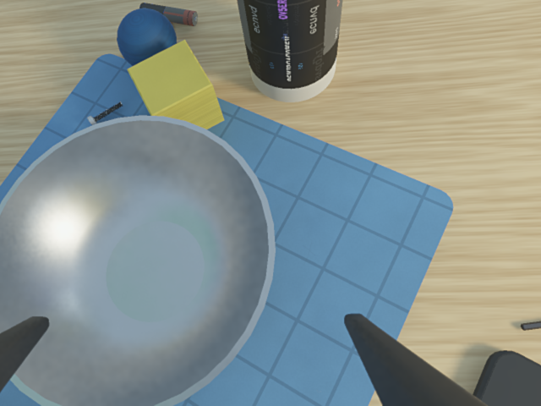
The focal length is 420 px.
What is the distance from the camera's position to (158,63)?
0.249 metres

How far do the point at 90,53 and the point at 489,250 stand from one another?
30.0 centimetres

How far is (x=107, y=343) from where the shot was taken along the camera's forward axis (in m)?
0.221

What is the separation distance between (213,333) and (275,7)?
0.165 m

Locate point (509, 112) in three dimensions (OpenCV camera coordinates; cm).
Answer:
(14.5, -5.5, 26.6)

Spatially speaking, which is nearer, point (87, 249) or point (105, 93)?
point (87, 249)

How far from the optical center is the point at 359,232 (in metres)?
0.244

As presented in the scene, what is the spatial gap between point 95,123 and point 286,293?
6.72 inches

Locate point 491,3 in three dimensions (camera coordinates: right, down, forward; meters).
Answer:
(0.149, -0.135, 0.296)

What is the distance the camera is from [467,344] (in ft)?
0.730

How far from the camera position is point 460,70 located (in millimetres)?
280

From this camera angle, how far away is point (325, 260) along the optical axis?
24.0 centimetres

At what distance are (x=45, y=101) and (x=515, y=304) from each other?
0.326 m

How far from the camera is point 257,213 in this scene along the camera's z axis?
210 millimetres

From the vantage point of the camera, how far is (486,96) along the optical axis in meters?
0.272

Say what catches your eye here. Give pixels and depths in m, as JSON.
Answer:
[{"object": "cube", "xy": [177, 87], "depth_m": 0.241}, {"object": "ball", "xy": [144, 35], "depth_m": 0.262}, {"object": "bowl", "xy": [129, 263], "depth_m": 0.244}, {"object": "battery", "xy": [174, 13], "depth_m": 0.304}, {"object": "bolt", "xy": [104, 113], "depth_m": 0.281}]
